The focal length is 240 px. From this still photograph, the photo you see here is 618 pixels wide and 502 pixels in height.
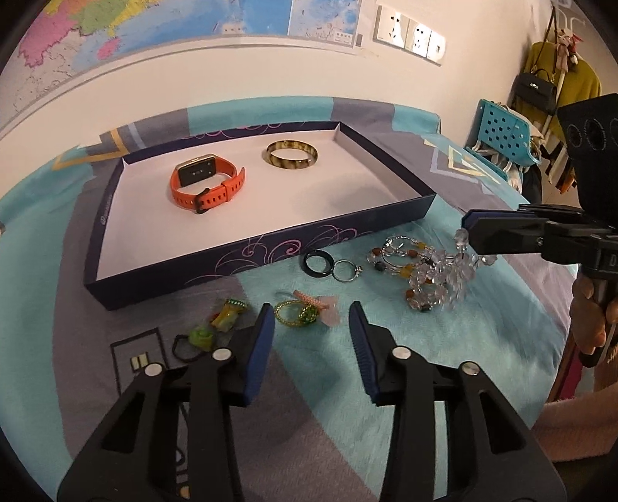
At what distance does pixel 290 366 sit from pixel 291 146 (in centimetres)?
25.7

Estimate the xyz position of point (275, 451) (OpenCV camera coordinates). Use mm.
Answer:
(-17, 101, 86)

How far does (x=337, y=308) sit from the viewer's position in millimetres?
148

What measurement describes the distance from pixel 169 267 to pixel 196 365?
0.239 ft

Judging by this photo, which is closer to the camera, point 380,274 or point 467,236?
point 467,236

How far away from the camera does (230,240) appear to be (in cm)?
17.2

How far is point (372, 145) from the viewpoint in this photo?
266 mm

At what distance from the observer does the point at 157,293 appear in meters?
0.128

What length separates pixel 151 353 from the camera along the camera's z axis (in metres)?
0.107

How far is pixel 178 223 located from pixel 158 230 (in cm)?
1.9

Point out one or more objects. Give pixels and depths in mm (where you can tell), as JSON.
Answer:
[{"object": "mottled amber bangle", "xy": [292, 154]}, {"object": "beads", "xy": [450, 278]}, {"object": "dark glassy ring", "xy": [318, 263]}, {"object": "thin silver ring", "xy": [346, 270]}, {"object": "orange strap smartwatch", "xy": [204, 183]}, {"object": "pink hair clip", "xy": [317, 303], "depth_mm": 143}]

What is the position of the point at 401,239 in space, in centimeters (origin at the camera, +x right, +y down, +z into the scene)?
(8.1, -0.8, 19.9)

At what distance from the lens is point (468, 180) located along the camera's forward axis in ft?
1.038

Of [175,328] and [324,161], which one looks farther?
[324,161]

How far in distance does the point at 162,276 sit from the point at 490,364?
0.234 metres

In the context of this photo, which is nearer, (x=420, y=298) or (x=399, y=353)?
(x=399, y=353)

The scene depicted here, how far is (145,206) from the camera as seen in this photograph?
0.603 ft

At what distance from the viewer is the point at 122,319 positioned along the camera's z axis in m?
0.115
